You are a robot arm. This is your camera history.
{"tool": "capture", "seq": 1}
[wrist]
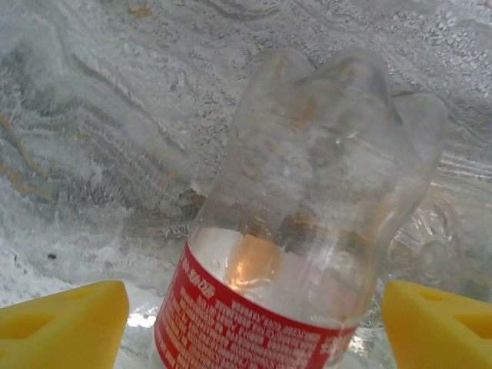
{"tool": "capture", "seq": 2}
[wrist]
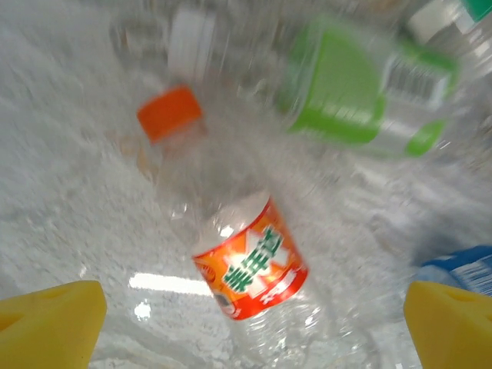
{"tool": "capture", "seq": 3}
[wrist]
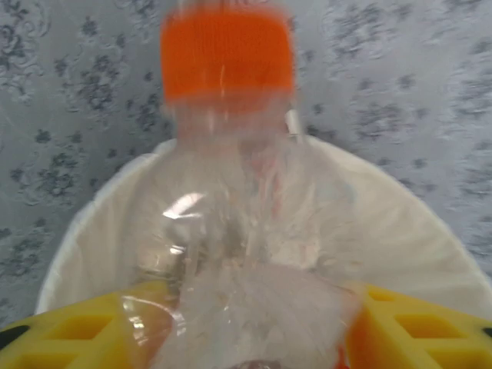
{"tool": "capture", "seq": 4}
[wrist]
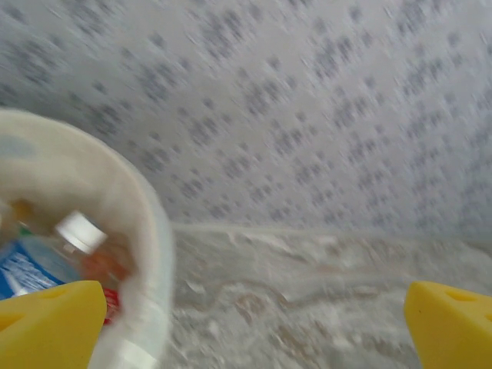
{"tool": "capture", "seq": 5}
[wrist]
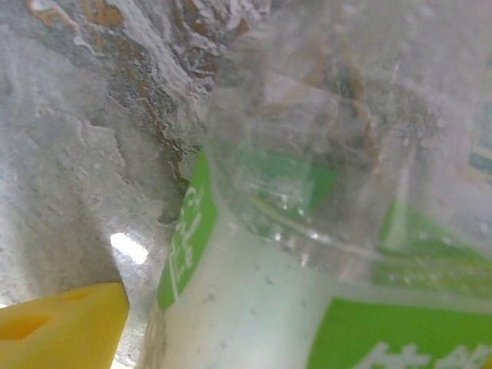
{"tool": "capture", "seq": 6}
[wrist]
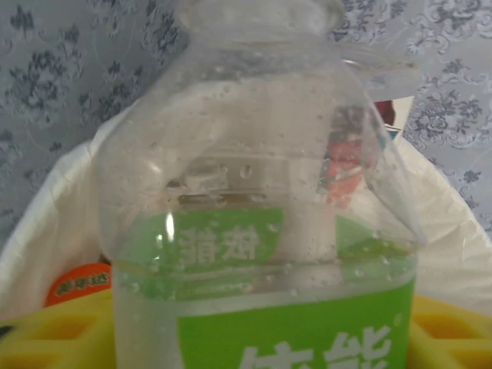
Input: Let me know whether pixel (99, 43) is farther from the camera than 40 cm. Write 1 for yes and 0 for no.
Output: 0
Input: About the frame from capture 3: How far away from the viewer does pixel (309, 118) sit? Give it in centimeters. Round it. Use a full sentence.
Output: The camera is separated from pixel (309, 118) by 33 cm.
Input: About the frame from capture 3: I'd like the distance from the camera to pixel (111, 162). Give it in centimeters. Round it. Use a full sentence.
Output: The camera depth at pixel (111, 162) is 32 cm.
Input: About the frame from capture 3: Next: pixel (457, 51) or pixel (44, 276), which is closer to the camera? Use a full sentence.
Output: Between pixel (457, 51) and pixel (44, 276), the lens is nearest to pixel (457, 51).
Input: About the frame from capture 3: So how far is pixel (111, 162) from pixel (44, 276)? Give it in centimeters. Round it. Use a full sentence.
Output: The actual distance between pixel (111, 162) and pixel (44, 276) is close to 14 cm.
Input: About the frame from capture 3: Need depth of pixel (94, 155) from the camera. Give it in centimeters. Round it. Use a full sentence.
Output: Looking through the camera, pixel (94, 155) is about 29 cm away.
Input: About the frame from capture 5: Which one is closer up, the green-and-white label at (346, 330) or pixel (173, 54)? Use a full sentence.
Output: Between pixel (173, 54) and the green-and-white label at (346, 330), the nearer to the camera turns out to be the green-and-white label at (346, 330).
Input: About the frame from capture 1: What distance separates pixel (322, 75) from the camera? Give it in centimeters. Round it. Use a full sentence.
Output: Seen from the camera, pixel (322, 75) lies at a depth of 13 cm.
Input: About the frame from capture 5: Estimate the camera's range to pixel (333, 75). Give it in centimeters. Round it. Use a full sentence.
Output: From where the picture was taken, pixel (333, 75) is about 8 cm away.
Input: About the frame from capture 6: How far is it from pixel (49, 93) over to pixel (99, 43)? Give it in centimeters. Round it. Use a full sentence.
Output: The segment joining pixel (49, 93) and pixel (99, 43) has a length of 5 cm.
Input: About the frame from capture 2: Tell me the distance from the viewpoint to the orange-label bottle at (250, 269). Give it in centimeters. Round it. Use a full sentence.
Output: Relative to the camera, the orange-label bottle at (250, 269) sits at a depth of 14 cm.
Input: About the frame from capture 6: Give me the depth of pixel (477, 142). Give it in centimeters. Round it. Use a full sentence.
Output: The distance between the camera and pixel (477, 142) comes out to 24 cm.
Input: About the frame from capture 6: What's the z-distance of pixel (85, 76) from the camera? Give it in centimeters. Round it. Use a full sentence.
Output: Pixel (85, 76) is at a depth of 22 cm.
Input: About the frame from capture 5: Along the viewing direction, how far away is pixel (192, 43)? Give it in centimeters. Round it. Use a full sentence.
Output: From the lens, pixel (192, 43) is about 7 cm away.
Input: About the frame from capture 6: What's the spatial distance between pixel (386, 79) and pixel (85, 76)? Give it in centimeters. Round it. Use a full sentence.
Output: Taking depth into account, pixel (386, 79) and pixel (85, 76) are 21 cm apart.
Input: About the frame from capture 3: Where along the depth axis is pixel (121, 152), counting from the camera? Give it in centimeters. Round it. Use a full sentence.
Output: The distance between the camera and pixel (121, 152) comes out to 32 cm.
